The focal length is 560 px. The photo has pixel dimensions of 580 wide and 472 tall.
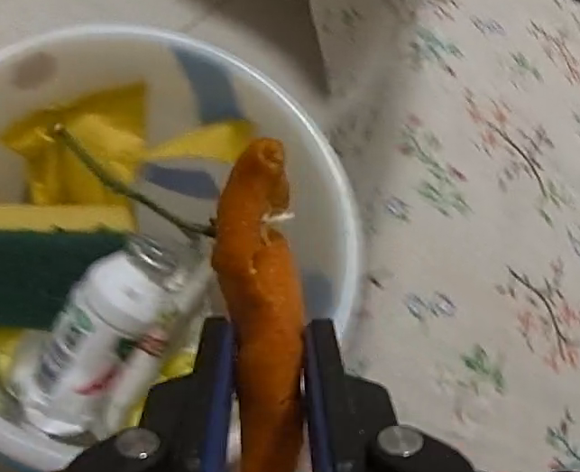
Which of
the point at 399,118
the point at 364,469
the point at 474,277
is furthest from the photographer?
the point at 399,118

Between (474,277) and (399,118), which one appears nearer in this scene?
(474,277)

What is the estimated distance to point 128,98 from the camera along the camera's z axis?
24.6 cm

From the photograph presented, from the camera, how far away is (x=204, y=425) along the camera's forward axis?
0.084 m

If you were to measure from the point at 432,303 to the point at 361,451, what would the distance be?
0.147m

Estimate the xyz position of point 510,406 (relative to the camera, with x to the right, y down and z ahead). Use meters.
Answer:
(0.090, 0.071, 0.209)

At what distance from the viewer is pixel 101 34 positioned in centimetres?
21.7

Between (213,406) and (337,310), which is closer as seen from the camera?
(213,406)

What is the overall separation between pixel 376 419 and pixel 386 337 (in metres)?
0.122

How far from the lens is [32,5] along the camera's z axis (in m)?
0.550

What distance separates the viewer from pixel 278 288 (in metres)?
0.117

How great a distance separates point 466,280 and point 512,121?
0.111 meters

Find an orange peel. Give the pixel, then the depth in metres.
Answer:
(262, 300), 0.115 metres

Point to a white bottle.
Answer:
(104, 328)

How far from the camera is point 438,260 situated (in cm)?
22.9

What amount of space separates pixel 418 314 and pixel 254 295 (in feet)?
0.386

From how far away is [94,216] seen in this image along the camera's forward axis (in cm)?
24.3

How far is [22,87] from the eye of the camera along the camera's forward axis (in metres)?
0.214

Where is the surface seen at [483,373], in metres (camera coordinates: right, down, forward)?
(0.079, 0.056, 0.212)
